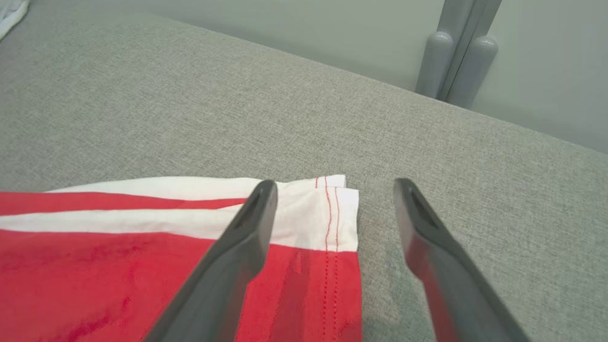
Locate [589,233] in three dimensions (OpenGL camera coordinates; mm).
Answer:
(148, -33, -143)

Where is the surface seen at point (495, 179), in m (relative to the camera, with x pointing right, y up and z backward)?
(0.109, -0.005, -0.164)

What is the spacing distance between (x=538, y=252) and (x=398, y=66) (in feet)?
1.28

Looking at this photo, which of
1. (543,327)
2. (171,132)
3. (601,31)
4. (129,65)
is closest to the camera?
(543,327)

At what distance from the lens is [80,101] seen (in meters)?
0.23

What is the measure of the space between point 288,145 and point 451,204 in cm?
10.0

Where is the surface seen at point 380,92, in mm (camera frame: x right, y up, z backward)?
(55, 56, -211)

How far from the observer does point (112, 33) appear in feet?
0.88

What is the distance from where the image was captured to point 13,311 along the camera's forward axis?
0.14 metres

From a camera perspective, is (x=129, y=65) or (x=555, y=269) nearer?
(x=555, y=269)

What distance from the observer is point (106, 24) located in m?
0.28

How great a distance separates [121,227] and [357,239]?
12.3cm

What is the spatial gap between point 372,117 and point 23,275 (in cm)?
20.7

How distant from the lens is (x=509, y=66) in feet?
1.27

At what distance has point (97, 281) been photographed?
5.83 inches

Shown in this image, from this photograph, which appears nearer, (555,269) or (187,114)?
(555,269)

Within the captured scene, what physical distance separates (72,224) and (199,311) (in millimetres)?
141

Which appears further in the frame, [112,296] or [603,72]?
[603,72]

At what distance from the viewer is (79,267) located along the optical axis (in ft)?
0.50

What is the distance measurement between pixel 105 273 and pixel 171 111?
110 millimetres

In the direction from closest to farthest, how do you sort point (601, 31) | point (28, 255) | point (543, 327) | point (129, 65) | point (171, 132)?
1. point (543, 327)
2. point (28, 255)
3. point (171, 132)
4. point (129, 65)
5. point (601, 31)

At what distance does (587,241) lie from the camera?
0.14m

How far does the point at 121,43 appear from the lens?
0.26 meters
